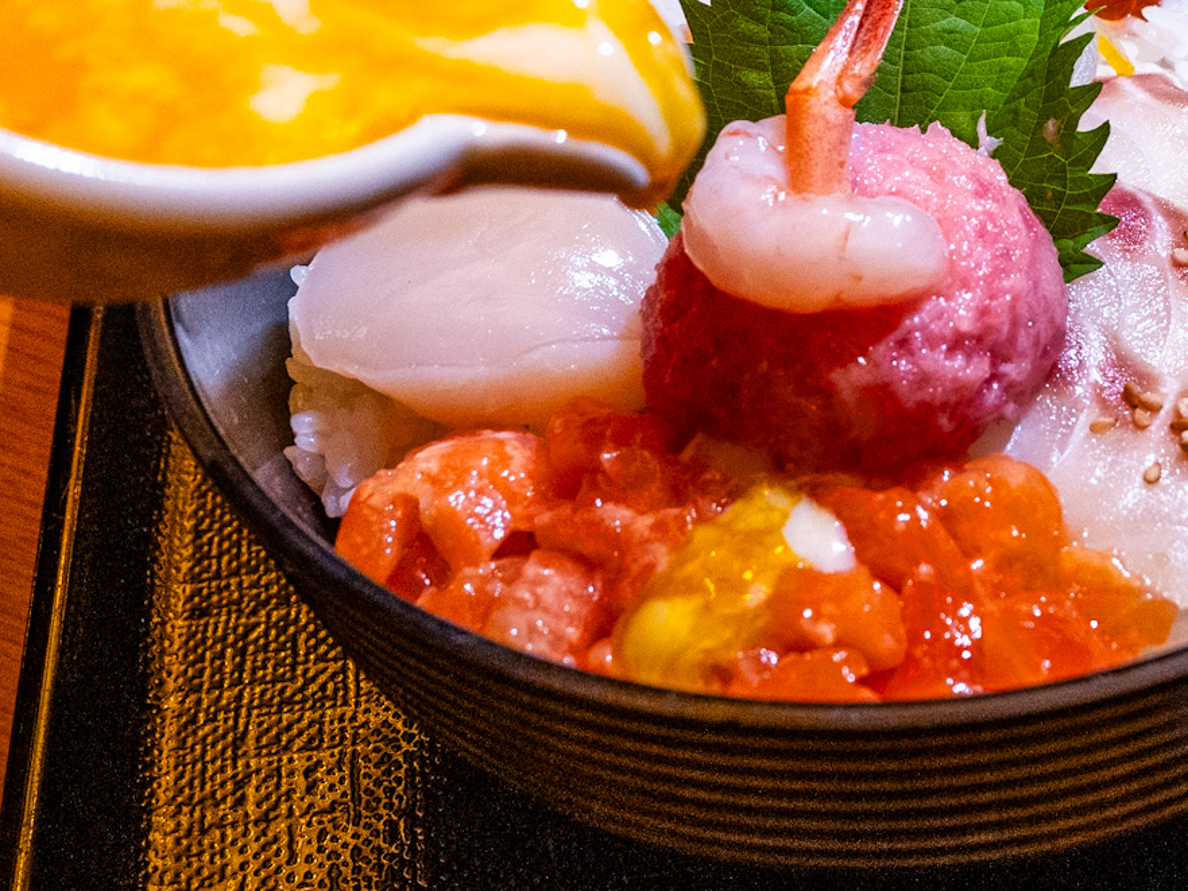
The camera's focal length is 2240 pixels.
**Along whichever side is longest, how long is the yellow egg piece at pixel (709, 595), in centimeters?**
about 2.4 centimeters

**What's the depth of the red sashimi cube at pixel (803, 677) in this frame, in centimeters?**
about 22.2 centimeters

